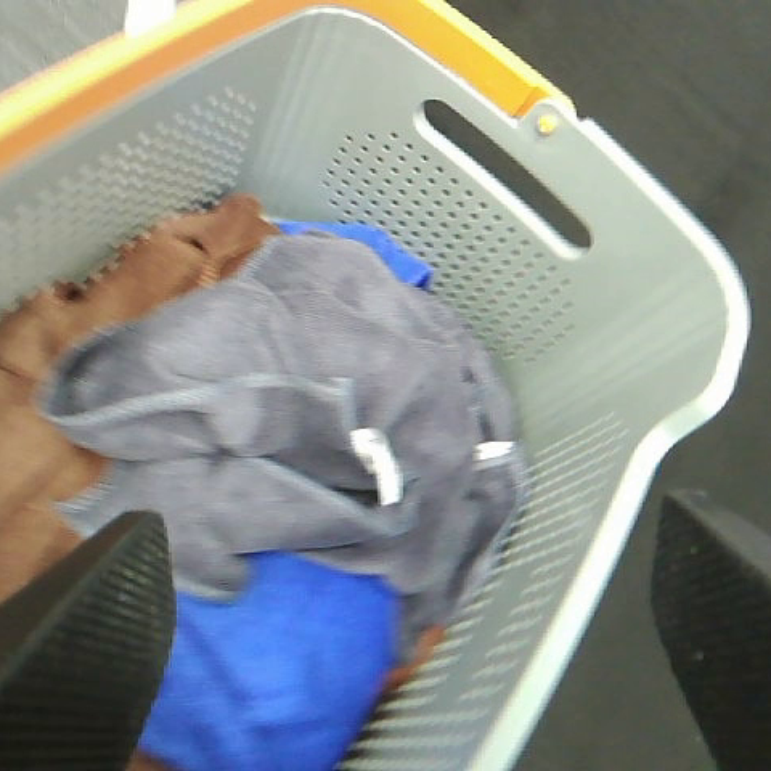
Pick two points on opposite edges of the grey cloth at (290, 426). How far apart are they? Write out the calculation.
True size ≈ 21.2 cm
Edges: (114, 327), (495, 542)
Size in pixels = sqrt((495 - 114)^2 + (542 - 327)^2) = 437 px
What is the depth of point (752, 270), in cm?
68.9
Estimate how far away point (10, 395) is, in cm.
33.2
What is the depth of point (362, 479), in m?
0.348
